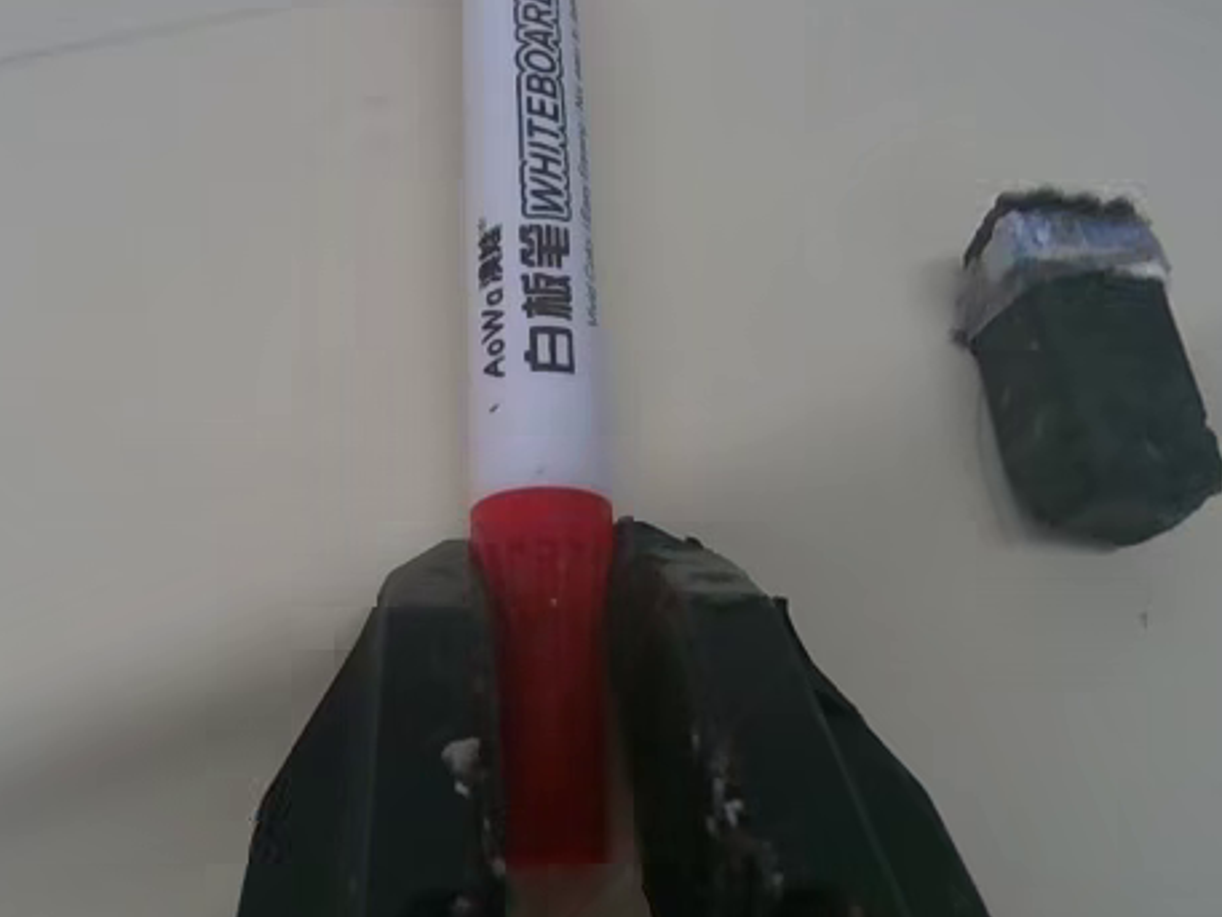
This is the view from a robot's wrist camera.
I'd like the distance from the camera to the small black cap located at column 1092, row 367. 4.2 in
